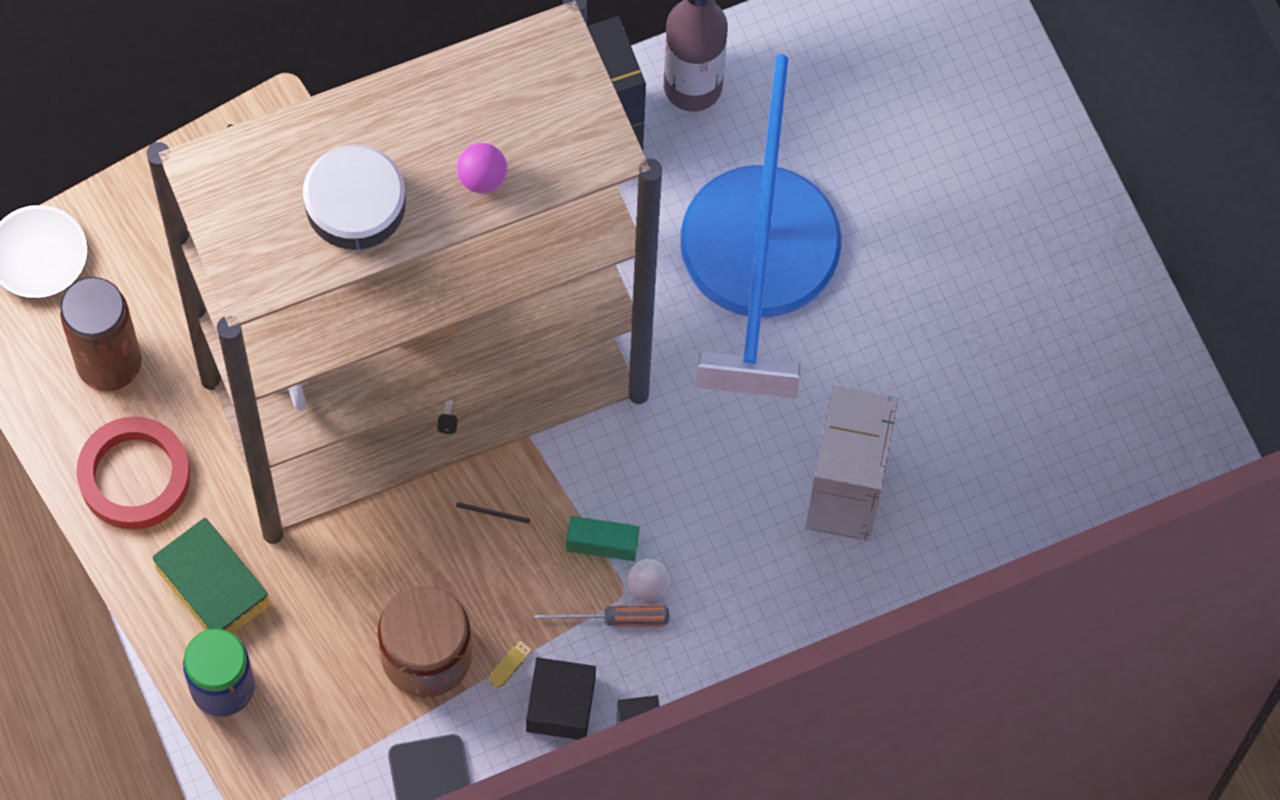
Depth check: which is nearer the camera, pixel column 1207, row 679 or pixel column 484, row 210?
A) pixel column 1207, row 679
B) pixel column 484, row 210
B) pixel column 484, row 210
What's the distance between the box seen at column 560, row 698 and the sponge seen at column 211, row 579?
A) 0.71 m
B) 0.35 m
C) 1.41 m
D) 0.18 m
B) 0.35 m
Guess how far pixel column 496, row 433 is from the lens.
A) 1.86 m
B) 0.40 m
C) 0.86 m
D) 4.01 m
D) 4.01 m
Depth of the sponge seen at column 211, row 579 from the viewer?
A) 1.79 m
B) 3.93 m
B) 3.93 m
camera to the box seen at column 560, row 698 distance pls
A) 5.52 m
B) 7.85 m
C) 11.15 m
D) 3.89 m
D) 3.89 m
